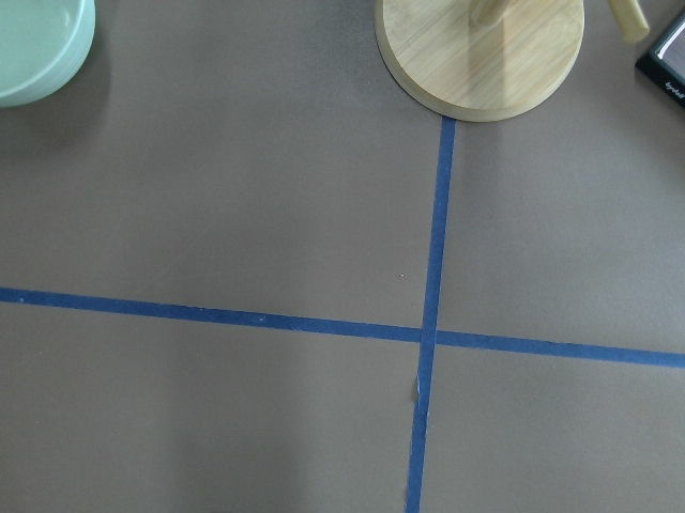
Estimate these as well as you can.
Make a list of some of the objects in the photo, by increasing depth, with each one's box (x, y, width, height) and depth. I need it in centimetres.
1. light green bowl: [0, 0, 95, 107]; 35.1 cm
2. round wooden mug holder: [376, 0, 273, 122]; 35.2 cm

